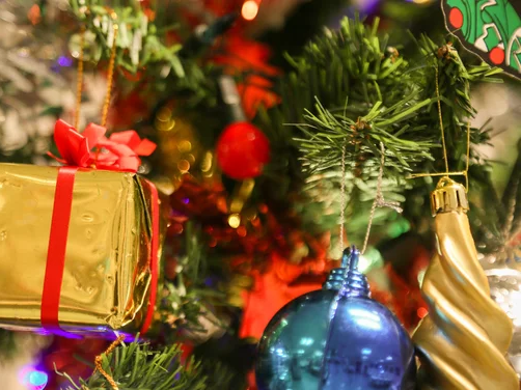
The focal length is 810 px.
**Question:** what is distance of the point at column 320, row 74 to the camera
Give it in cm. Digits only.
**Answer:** 31.0

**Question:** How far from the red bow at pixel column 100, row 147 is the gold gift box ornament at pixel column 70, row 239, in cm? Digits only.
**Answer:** 4.5

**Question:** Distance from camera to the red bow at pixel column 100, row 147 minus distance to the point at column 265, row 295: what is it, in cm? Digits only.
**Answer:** -5.0

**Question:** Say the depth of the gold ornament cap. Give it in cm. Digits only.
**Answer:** 25.3

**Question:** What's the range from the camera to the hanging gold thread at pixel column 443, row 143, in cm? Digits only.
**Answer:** 26.4

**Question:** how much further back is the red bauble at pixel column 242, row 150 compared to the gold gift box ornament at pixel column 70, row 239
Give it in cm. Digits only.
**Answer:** 4.9

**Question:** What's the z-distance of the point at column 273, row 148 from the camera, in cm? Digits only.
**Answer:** 32.6

